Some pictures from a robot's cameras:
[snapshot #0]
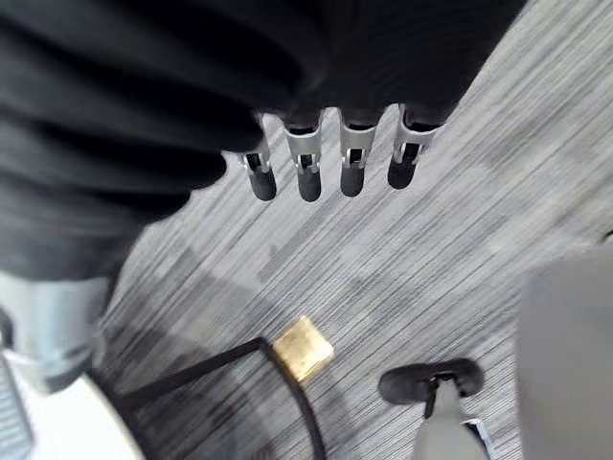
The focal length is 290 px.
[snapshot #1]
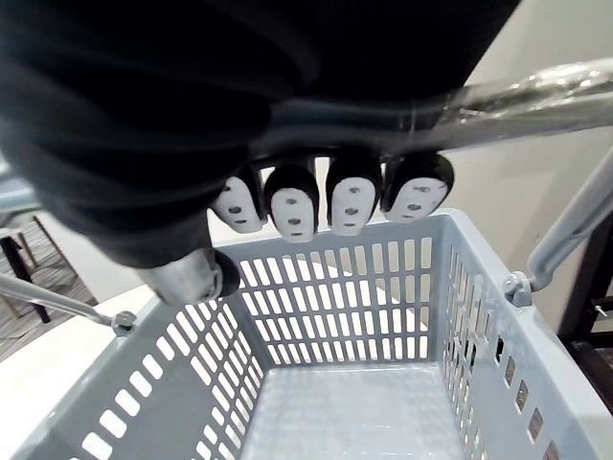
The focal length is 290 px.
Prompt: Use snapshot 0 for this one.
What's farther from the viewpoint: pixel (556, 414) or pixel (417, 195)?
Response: Pixel (417, 195), by depth.

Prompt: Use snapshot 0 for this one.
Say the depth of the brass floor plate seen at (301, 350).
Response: It's roughly 63.1 centimetres from the lens.

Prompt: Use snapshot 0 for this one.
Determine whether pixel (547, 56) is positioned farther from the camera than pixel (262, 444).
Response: no

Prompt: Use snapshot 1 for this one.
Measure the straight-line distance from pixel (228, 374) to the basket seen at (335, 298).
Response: The distance is about 13.0 centimetres.

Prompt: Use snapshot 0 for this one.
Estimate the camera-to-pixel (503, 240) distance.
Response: About 52.3 centimetres from the camera.

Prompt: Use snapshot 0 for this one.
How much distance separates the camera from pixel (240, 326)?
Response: The depth is 68.9 centimetres.

